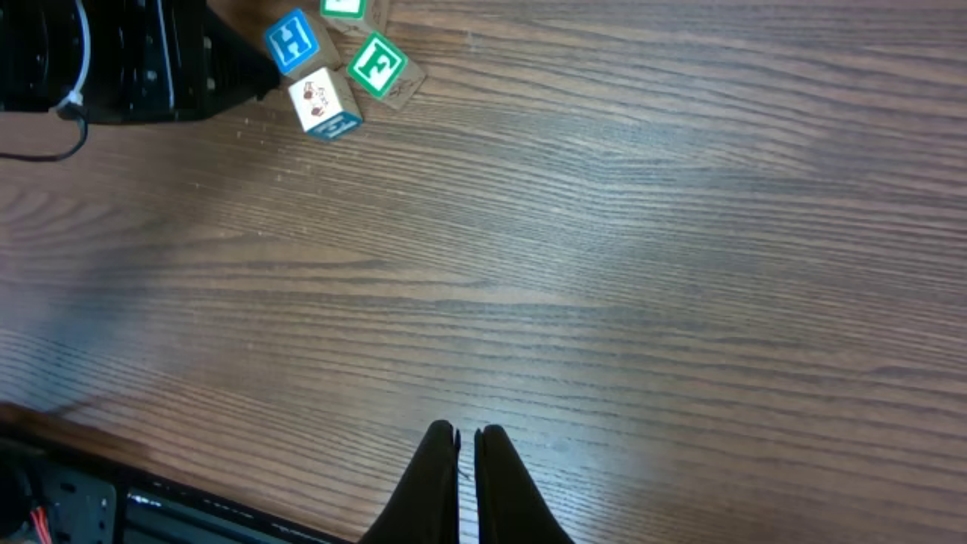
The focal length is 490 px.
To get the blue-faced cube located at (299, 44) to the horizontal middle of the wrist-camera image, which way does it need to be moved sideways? Right.
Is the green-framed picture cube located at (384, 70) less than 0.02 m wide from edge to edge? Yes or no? No.
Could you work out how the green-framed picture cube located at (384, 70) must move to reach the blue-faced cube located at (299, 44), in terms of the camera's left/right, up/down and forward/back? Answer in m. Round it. 0.05 m left, then 0.02 m up, then 0.01 m forward.
